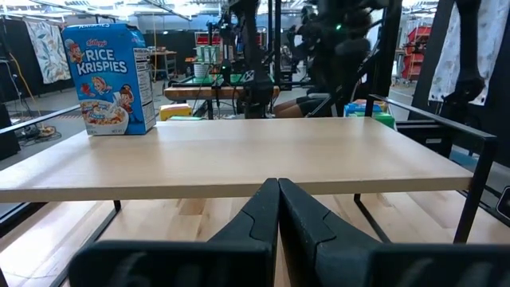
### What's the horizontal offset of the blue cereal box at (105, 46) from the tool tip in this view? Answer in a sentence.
In the left-right direction, the blue cereal box at (105, 46) is displaced from the claw by 0.176 m to the left.

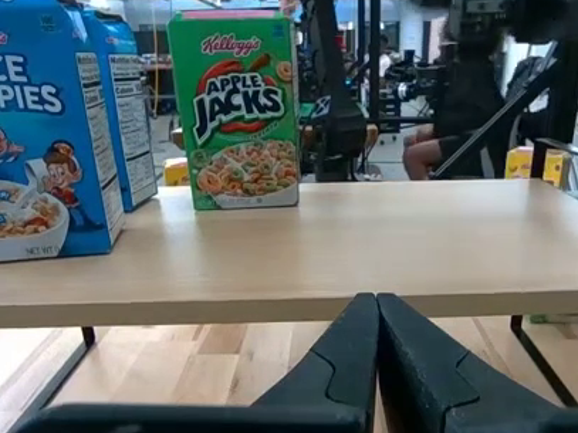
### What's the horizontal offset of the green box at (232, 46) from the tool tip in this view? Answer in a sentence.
In the left-right direction, the green box at (232, 46) is displaced from the claw by 0.075 m to the left.

